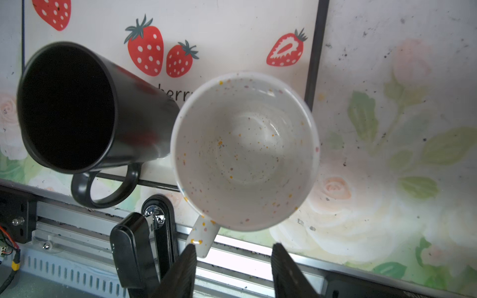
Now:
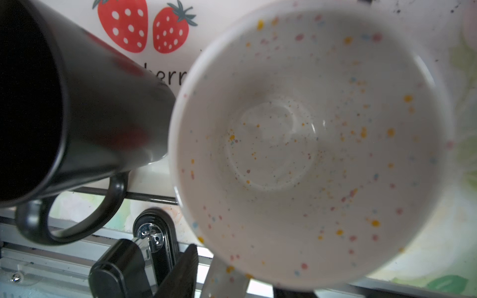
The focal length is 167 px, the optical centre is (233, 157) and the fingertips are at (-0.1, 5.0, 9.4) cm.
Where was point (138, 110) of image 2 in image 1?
[153, 119]
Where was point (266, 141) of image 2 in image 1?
[245, 147]
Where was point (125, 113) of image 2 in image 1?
[145, 120]
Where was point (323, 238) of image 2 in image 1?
[265, 207]
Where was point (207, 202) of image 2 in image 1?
[193, 180]
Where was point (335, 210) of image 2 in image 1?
[278, 192]
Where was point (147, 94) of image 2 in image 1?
[160, 108]
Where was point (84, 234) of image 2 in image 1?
[111, 204]
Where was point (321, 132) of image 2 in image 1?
[284, 141]
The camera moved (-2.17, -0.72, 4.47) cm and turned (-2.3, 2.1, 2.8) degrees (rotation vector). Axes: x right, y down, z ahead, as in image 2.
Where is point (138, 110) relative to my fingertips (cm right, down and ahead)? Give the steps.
Match in image 1: (153, 119)
Lens distortion: small
Corrected for the turn = (153, 119) rotated by (2.3, -2.1, -2.8) degrees = (143, 115)
Disparity in x = 143 - 138 = 5 px, too small to triangulate
Estimated depth ~ 9.5 cm
Right of the camera ~ -5.4 cm
Down from the camera ~ -2.5 cm
Offset = (right, down, depth) - fingertips = (-5.4, -2.5, 9.5) - (-0.1, 5.0, 9.4) = (-5.3, -7.5, 0.1) cm
Between the fingers? no
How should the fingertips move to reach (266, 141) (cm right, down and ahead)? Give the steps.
Match in image 1: (245, 147)
Lens distortion: small
Corrected for the turn = (245, 147) rotated by (2.3, -2.1, -2.8) degrees = (238, 140)
Disparity in x = 238 - 266 = -28 px
Pixels from centre = 238 - 233 = 5 px
Depth = (focal length * move right - pixels from centre * move ahead) / disparity = (167 * (-2.17) - 5 * 4.47) / (-28) = (-362.39 - 22.35) / (-28) = -384.74 / (-28) = 13.7 cm
Right of the camera = (x - centre x) * depth / focal length = (266 - 233) * 13.7 / 167 = 2.7 cm
Down from the camera = (y - centre y) * depth / focal length = (141 - 157) * 13.7 / 167 = -1.3 cm
Offset = (right, down, depth) - fingertips = (2.7, -1.3, 13.7) - (-0.1, 5.0, 9.4) = (2.8, -6.3, 4.3) cm
Between the fingers? no
